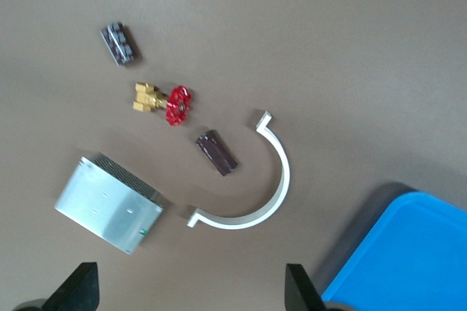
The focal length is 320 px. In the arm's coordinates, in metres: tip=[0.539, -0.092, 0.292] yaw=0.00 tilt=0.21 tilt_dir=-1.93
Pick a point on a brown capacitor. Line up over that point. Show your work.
Brown capacitor: pixel (215, 152)
Going straight down, the gripper lands at: (218, 149)
Offset right in the picture ≈ -0.004 m
Offset up in the picture ≈ -0.003 m
Picture right, in the arm's axes = (cos(yaw), sin(yaw)) = (cos(0.00), sin(0.00)) = (1.000, 0.000)
Picture up, in the arm's axes = (-sin(yaw), cos(yaw)) = (0.000, 1.000)
Move = offset right × picture right + offset up × picture up = -0.004 × (1.000, 0.000) + (-0.003) × (0.000, 1.000) = (-0.004, -0.003) m
New position = tip + move = (0.539, -0.092) + (-0.004, -0.003) = (0.535, -0.095) m
Distance to move = √((-0.004)² + (-0.003)²) = 0.005 m
Lined up already (within 0.02 m)? 0.005 < 0.02, so yes
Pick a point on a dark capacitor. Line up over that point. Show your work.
Dark capacitor: pixel (120, 44)
Going straight down, the gripper lands at: (218, 149)
Offset right in the picture ≈ -0.120 m
Offset up in the picture ≈ 0.137 m
Picture right, in the arm's axes = (cos(yaw), sin(yaw)) = (cos(0.00), sin(0.00)) = (1.000, 0.000)
Picture up, in the arm's axes = (-sin(yaw), cos(yaw)) = (0.000, 1.000)
Move = offset right × picture right + offset up × picture up = -0.120 × (1.000, 0.000) + 0.137 × (0.000, 1.000) = (-0.120, 0.137) m
New position = tip + move = (0.539, -0.092) + (-0.120, 0.137) = (0.419, 0.045) m
Distance to move = √((-0.120)² + 0.137²) = 0.182 m
Lined up already (within 0.02 m)? 0.182 ≥ 0.02, so no
